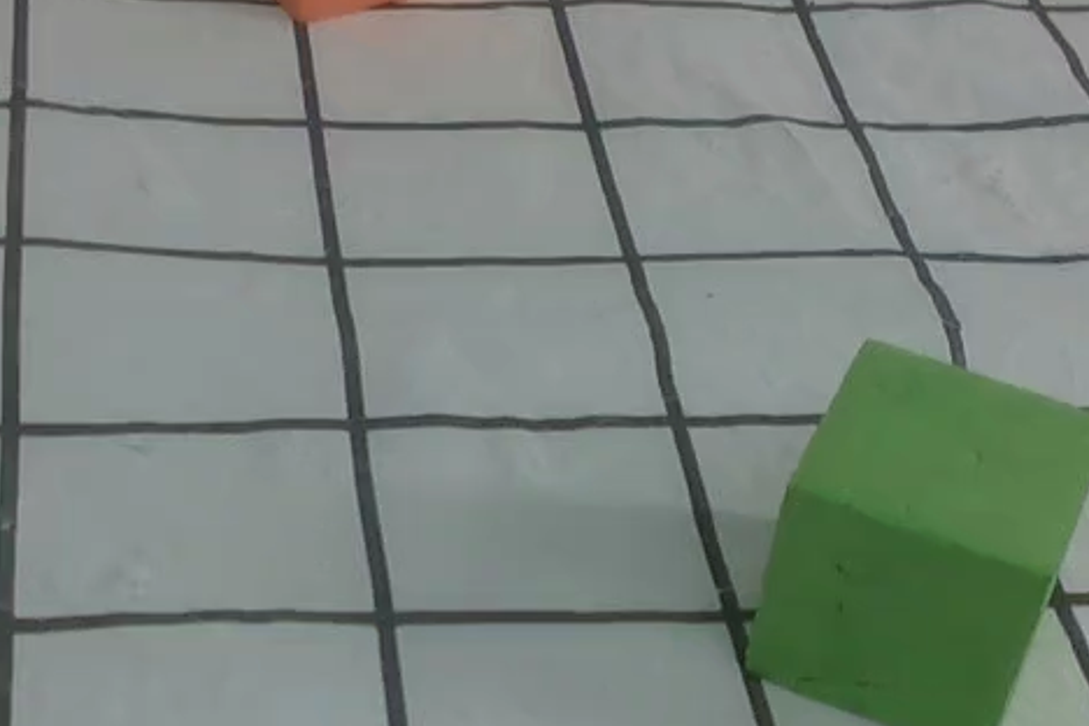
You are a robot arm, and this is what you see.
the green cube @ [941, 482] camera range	0.264 meters
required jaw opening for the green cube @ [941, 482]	0.035 meters
